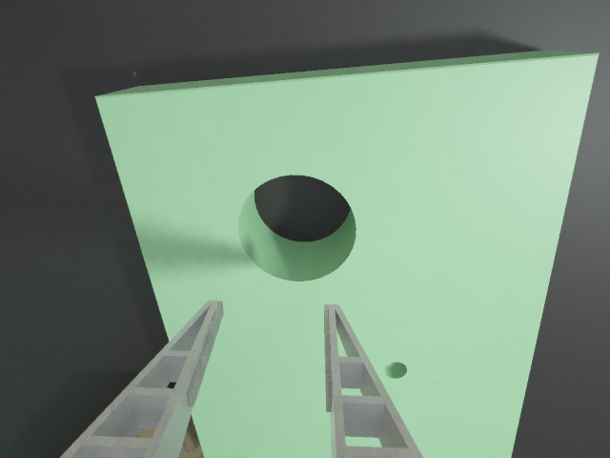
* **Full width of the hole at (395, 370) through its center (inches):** 0.4
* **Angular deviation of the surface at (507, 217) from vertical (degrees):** 90
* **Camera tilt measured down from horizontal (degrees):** 64
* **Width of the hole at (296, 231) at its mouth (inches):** 1.6
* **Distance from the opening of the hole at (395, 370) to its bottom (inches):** 0.2
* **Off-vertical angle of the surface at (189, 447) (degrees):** 0
